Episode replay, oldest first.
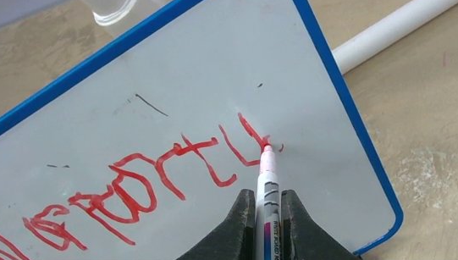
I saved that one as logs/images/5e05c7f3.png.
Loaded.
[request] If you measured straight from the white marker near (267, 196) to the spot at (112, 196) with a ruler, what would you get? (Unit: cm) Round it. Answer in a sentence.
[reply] That's roughly 10 cm.
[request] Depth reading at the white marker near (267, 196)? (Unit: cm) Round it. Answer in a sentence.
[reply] It's 15 cm away.
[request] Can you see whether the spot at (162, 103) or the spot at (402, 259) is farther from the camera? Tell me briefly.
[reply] Farther: the spot at (402, 259)
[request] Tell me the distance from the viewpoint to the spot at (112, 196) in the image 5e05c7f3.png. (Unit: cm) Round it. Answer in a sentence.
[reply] It's 20 cm away.
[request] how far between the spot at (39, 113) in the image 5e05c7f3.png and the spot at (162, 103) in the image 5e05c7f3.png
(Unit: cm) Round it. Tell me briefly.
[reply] About 5 cm apart.
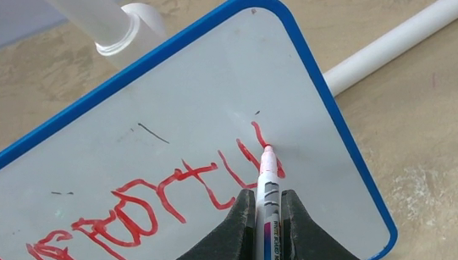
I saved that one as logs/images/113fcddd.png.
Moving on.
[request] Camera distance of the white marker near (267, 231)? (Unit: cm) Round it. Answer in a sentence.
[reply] The depth is 12 cm.
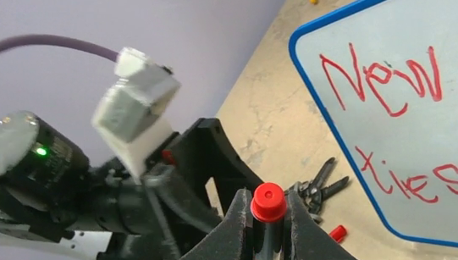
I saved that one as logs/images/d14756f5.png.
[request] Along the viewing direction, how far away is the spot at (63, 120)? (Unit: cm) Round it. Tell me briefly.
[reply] Depth: 71 cm.
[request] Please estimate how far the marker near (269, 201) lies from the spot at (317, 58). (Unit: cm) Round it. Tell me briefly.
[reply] Around 16 cm.
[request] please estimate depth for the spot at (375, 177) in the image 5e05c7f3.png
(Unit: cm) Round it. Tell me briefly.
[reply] 22 cm, roughly.
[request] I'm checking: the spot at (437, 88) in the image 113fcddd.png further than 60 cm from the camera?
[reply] no
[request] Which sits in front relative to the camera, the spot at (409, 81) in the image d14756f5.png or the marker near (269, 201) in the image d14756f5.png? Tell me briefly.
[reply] Closer: the marker near (269, 201) in the image d14756f5.png
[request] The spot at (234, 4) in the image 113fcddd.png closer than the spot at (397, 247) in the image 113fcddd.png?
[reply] yes
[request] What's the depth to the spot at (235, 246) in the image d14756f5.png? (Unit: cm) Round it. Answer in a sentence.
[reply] It's roughly 9 cm from the lens.
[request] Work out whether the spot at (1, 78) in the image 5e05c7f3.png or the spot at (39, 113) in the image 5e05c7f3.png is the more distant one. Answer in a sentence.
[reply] The spot at (1, 78) in the image 5e05c7f3.png sits farther back.
